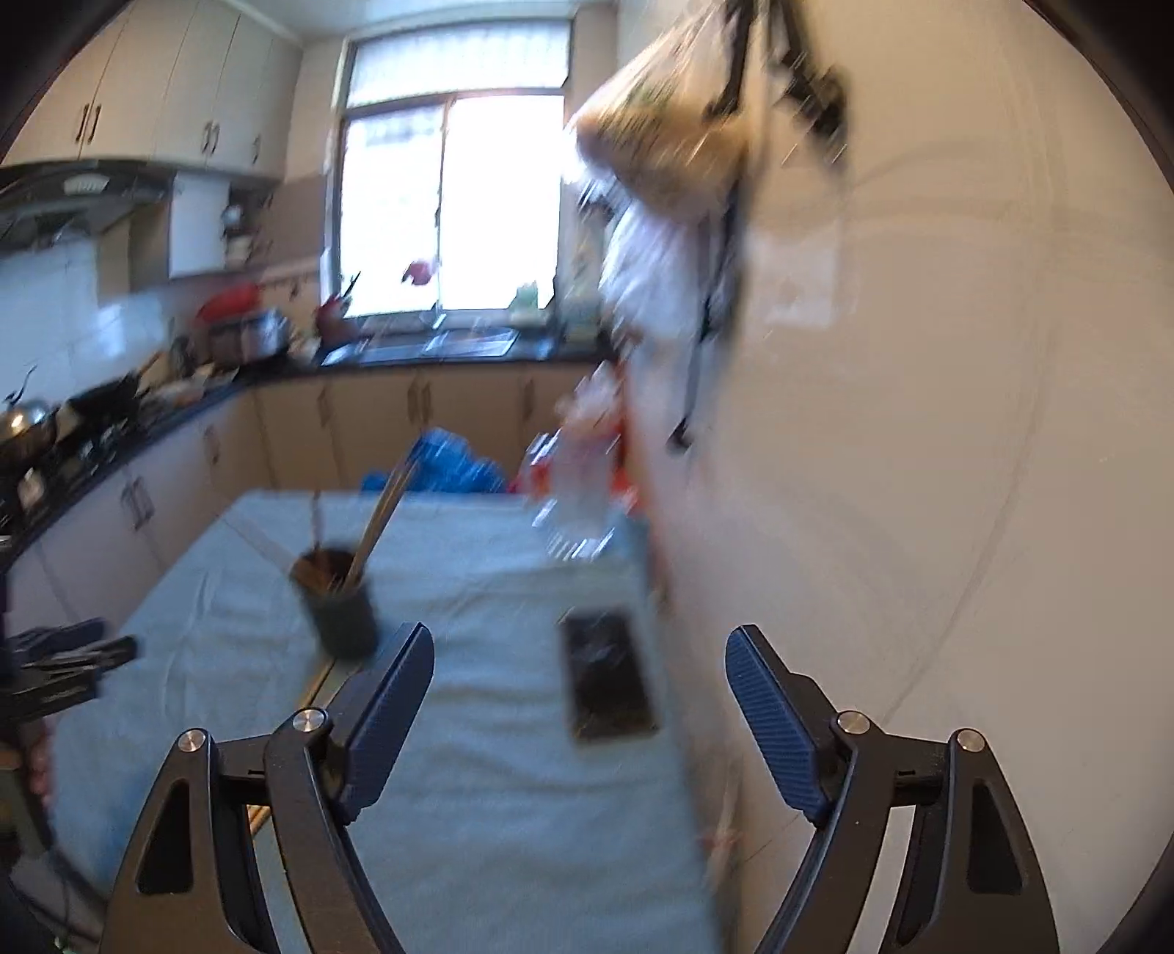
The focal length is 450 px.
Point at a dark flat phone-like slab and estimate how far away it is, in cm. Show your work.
Position in the image: (607, 679)
Endpoints: (565, 678), (644, 668)
Size in the image = √((644 - 565)² + (678 - 668)²) = 80 px
Real size ≈ 7.8 cm
Distance from the camera = focal length · real size / size in the image = 450 · 7.8 / 80 = 43.9 cm
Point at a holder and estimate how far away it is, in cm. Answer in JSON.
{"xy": [340, 602], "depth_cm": 36.9}
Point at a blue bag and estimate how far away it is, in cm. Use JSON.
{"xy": [452, 459], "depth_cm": 103.2}
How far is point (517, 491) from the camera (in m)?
1.050
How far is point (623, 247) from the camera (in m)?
0.645
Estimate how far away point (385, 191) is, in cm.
163.4
